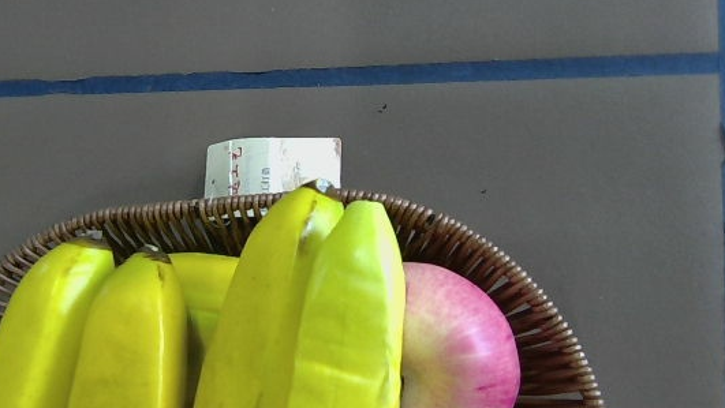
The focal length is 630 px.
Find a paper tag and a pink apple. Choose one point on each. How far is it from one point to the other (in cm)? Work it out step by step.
Paper tag: at (243, 167), depth ≈ 32.2 cm
Pink apple: at (459, 369), depth ≈ 21.9 cm
Difference in the image plane ≈ 11.7 cm
Depth difference = 32.2 - 21.9 = 10.3 cm
Total distance = √(difference in the image plane² + depth difference²) = √(11.7² + 10.3²) = 15.6 cm
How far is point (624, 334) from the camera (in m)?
0.288
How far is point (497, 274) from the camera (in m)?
0.261
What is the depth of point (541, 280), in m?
0.297
